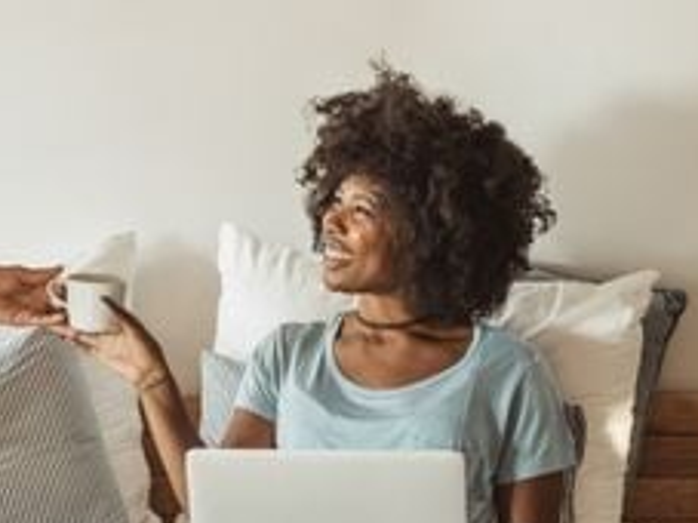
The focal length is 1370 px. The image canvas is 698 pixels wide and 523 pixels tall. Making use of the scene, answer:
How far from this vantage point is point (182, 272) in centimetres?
236

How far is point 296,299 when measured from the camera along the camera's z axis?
2.15 m

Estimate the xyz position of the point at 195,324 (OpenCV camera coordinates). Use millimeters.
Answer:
(-267, 110, 2369)

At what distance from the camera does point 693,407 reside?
2.29 m

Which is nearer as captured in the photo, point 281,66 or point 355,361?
point 355,361

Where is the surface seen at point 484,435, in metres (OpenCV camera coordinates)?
(0.17, 0.22, 1.76)

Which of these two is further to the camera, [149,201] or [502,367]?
[149,201]

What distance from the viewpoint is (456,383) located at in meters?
1.78

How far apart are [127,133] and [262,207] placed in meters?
0.26

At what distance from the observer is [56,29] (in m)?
2.31

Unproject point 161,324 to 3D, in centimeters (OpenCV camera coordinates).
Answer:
(-33, 11, 238)

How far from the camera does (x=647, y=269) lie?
232cm

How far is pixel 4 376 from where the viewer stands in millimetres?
2033

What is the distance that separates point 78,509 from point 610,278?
3.10 ft

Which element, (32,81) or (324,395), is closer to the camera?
(324,395)

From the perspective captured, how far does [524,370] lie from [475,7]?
734mm

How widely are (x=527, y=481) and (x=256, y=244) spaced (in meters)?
0.69

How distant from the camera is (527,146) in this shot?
7.56 ft

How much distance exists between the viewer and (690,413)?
7.51 ft

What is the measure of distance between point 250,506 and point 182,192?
1.03 metres

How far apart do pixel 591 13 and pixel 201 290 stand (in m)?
0.79
